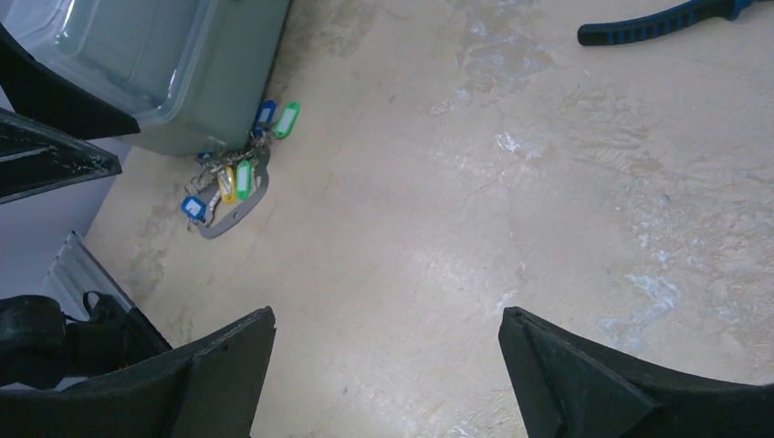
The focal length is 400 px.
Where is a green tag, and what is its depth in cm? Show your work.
Location: (283, 127)
Endpoints: (278, 138), (296, 102)
Span in the image = √((296 - 278)² + (138 - 102)²) = 40 px
True span ≈ 5.1 cm
Depth = focal length × true span / span in the image = 400 × 5.1 / 40 = 51.0 cm
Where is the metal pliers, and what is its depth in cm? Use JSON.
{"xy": [603, 34], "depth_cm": 31.6}
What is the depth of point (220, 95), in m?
0.459
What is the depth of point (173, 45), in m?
0.415
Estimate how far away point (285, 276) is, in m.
0.424
